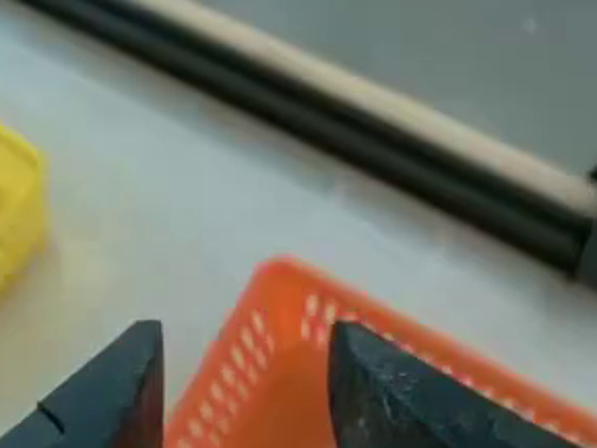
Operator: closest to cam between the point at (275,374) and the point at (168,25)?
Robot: The point at (275,374).
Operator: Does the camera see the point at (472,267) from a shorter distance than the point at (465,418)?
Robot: No.
